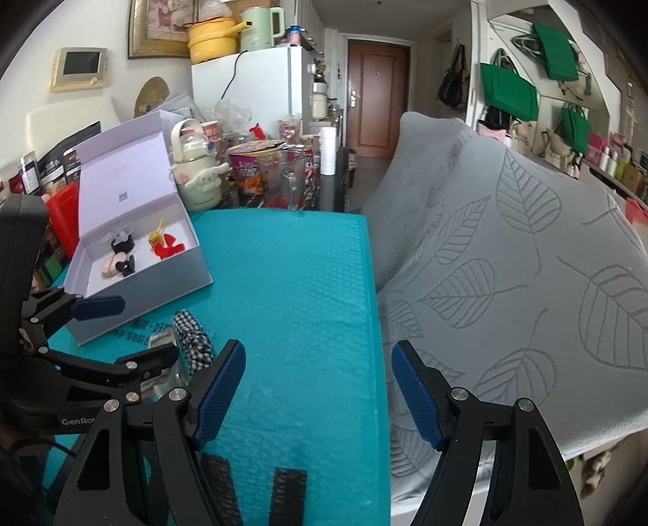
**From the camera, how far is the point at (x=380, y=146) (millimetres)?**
Somewhere near 3422 mm.

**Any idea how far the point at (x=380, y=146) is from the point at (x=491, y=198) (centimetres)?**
Estimated: 375 cm.

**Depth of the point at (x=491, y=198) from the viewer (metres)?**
About 0.27 m.

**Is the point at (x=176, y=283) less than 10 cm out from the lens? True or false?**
false

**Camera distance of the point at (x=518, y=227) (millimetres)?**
The depth is 232 mm.

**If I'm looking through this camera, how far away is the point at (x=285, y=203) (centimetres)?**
42 cm.

